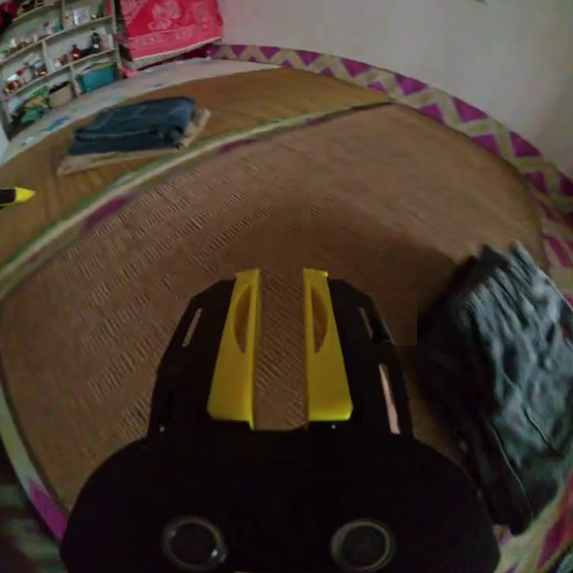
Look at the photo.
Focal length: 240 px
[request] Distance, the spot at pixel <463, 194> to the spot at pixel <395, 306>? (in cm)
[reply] It comes to 60.8 cm.
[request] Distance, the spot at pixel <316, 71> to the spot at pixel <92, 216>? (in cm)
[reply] It comes to 212.6 cm.
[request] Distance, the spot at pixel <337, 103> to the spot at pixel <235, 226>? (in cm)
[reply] It comes to 106.0 cm.
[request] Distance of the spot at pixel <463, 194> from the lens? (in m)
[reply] About 0.650 m from the camera.
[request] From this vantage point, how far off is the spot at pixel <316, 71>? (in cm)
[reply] It's 152.3 cm away.
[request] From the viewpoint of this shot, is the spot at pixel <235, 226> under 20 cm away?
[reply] No
